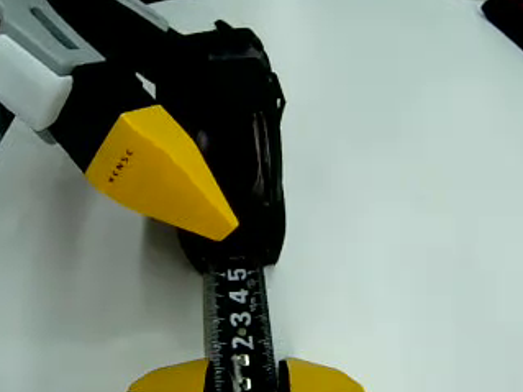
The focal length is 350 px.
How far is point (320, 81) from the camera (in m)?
0.250
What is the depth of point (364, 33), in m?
0.304
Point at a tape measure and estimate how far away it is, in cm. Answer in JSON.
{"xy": [240, 353], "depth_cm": 10.9}
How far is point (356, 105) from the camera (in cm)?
22.9
